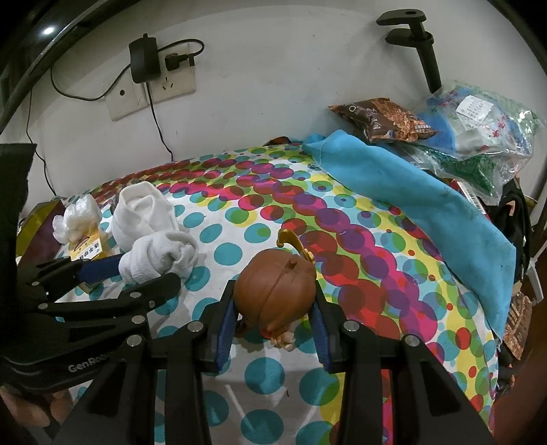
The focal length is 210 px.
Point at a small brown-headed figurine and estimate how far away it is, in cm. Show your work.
Pixel: (274, 291)
Opposite edges: (238, 276), (314, 297)
Apparent size = √((314 - 238)² + (297 - 276)²) = 79 px
Real size ≈ 3.4 cm
Distance = focal length × real size / apparent size = 210 × 3.4 / 79 = 9.0 cm
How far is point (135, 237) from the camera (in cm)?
14.3
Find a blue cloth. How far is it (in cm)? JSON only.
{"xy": [437, 204], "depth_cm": 13.9}
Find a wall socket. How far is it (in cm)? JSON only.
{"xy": [128, 96], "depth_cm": 21.9}
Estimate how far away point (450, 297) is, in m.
0.12
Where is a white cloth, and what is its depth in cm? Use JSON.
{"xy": [143, 212], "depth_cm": 14.7}
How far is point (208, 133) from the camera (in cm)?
29.6
